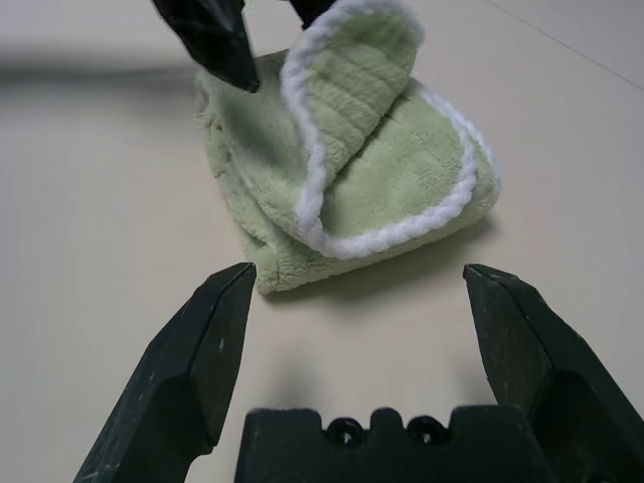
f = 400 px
Q: Please compare the spot at column 532, row 311 and the spot at column 488, row 412 and say which is nearer to the camera.
A: The spot at column 488, row 412
Q: Please compare the spot at column 200, row 145 and the spot at column 517, row 319 and say which is nearer to the camera.
A: The spot at column 517, row 319
Q: Please compare the spot at column 533, row 309 and the spot at column 308, row 273 and say which is nearer to the camera.
A: The spot at column 533, row 309
Q: Say the depth of the spot at column 571, row 370. No need to be exact.
A: About 7 cm
